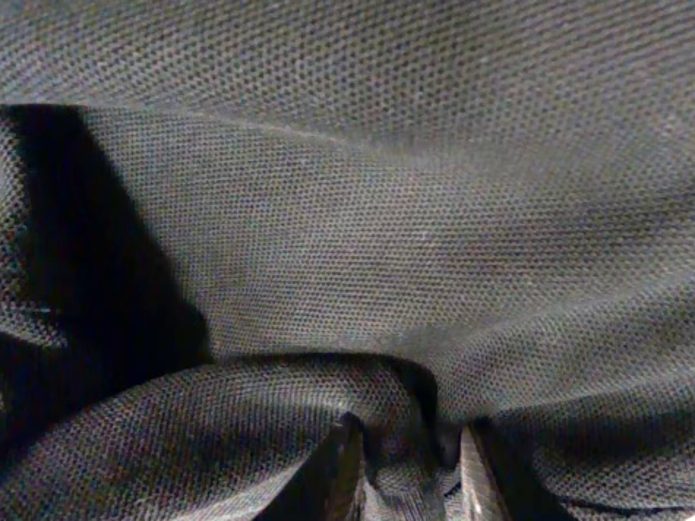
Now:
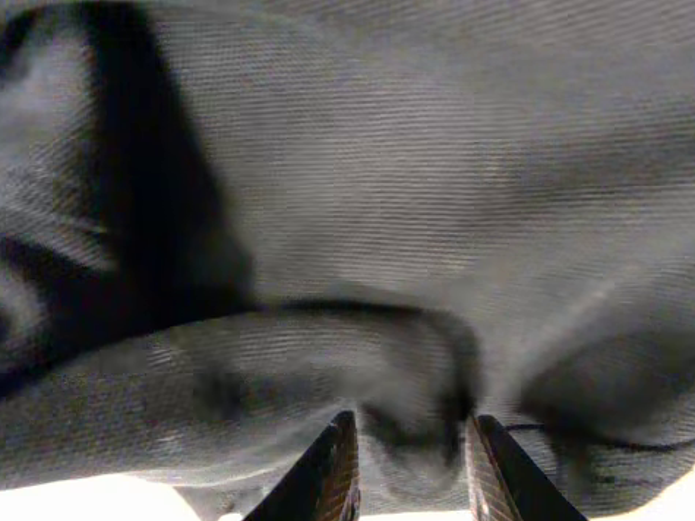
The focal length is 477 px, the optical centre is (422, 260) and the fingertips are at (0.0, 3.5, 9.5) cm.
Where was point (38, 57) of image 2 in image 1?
out of view
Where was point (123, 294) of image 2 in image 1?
[77, 368]
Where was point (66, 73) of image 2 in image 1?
out of view
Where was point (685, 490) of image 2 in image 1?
out of view
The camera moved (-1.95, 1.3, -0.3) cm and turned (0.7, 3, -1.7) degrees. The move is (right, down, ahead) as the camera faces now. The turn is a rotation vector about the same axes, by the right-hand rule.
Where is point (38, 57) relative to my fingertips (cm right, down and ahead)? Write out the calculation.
In image 1: out of view, so can't triangulate
Depth by eye ≈ 8.2 cm
Right of the camera = (x - centre x) * depth / focal length = (38 - 422) * 8.2 / 477 = -6.6 cm
Down from the camera = (y - centre y) * depth / focal length = (57 - 260) * 8.2 / 477 = -3.5 cm
Offset = (right, down, depth) - fingertips = (-6.6, -3.5, 8.2) - (0.0, 3.5, 9.5) = (-6.6, -7.0, -1.3) cm
Between the fingers? no
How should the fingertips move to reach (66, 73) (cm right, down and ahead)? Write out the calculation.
In image 1: out of view, so can't triangulate
Depth by eye ≈ 8.2 cm
Right of the camera = (x - centre x) * depth / focal length = (66 - 422) * 8.2 / 477 = -6.1 cm
Down from the camera = (y - centre y) * depth / focal length = (73 - 260) * 8.2 / 477 = -3.2 cm
Offset = (right, down, depth) - fingertips = (-6.1, -3.2, 8.2) - (0.0, 3.5, 9.5) = (-6.1, -6.7, -1.3) cm
Between the fingers? no
